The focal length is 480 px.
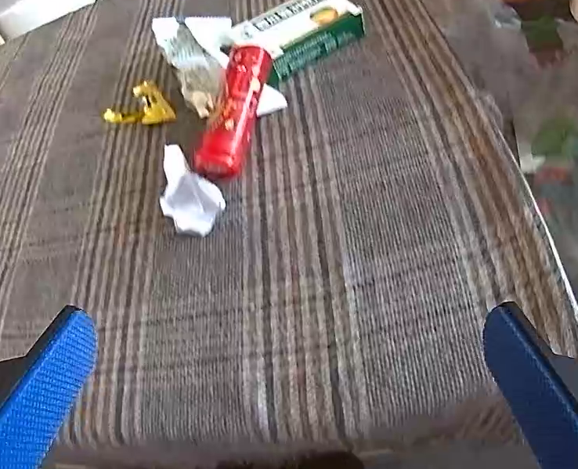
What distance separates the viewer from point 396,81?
327 mm

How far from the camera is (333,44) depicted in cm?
35.8

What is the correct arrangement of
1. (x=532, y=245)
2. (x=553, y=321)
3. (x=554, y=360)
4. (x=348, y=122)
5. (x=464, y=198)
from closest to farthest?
(x=554, y=360) → (x=553, y=321) → (x=532, y=245) → (x=464, y=198) → (x=348, y=122)

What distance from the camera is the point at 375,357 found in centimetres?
23.2

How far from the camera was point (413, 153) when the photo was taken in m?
0.291

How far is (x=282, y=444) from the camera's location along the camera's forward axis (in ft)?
0.753

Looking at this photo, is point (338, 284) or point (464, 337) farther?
point (338, 284)

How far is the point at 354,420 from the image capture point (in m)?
0.220

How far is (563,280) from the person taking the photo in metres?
0.218

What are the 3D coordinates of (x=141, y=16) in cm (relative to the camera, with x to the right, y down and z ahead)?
(-16.8, -24.3, 48.8)

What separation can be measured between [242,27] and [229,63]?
74 mm

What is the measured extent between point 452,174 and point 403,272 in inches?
2.74

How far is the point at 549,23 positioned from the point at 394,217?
9.37 inches

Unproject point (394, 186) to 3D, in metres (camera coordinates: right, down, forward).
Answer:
(0.062, -0.028, 0.281)

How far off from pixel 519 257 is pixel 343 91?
0.176m

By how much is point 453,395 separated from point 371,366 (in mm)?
43

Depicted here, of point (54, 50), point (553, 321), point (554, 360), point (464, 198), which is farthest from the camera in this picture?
point (54, 50)

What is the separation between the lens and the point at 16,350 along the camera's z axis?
0.287m

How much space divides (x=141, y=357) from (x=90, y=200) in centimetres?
14.1

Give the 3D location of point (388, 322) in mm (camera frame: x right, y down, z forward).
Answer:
(50, 45, 239)

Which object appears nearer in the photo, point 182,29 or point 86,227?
point 86,227

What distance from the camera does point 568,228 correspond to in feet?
0.814

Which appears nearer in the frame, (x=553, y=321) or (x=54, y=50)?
(x=553, y=321)
